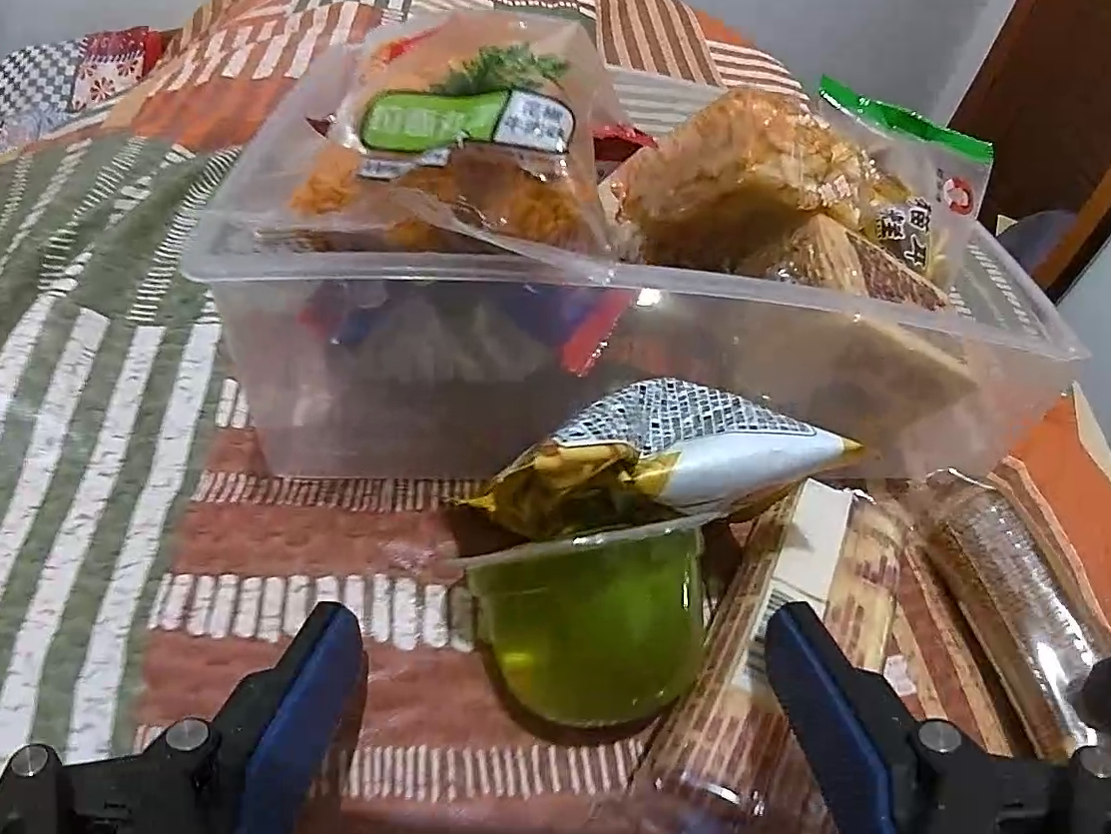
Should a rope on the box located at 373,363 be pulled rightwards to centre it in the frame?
yes
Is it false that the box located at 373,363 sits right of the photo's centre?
yes
